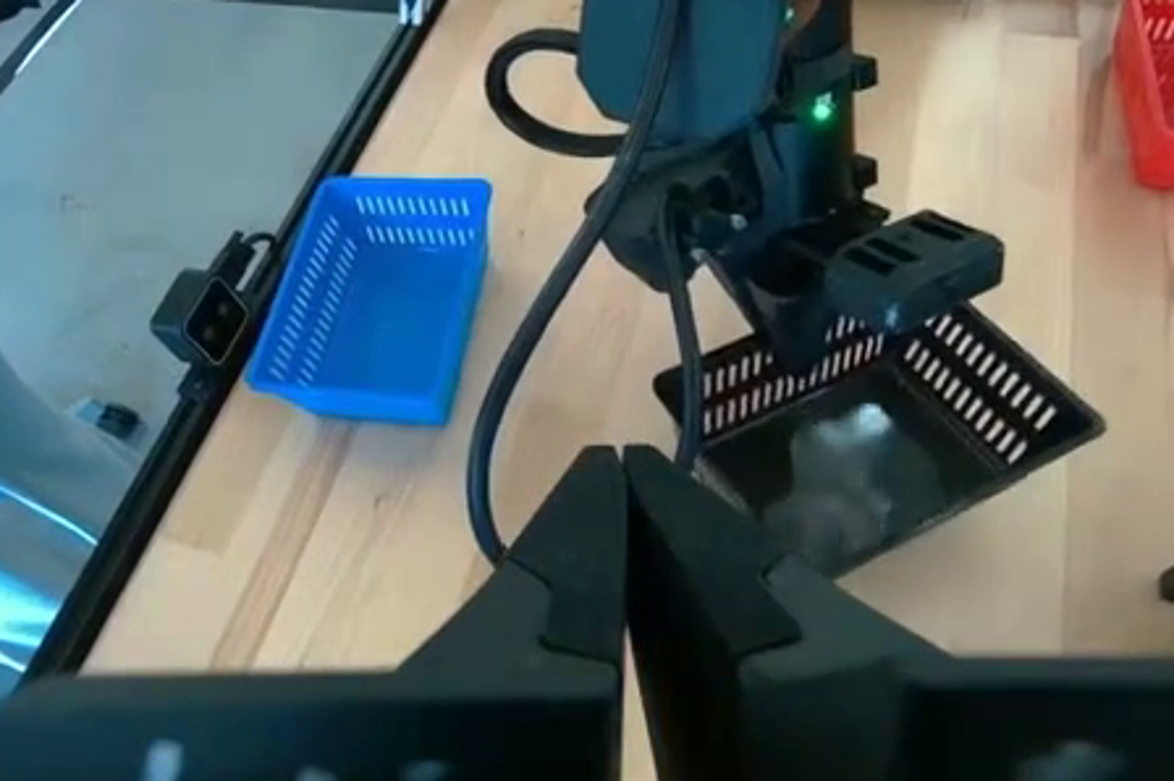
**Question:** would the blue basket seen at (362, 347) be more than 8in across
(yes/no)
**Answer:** no

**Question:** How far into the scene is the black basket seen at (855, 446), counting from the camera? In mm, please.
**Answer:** Estimated at 441mm.

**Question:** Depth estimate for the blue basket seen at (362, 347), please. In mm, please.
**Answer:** Roughly 529mm from the viewpoint.

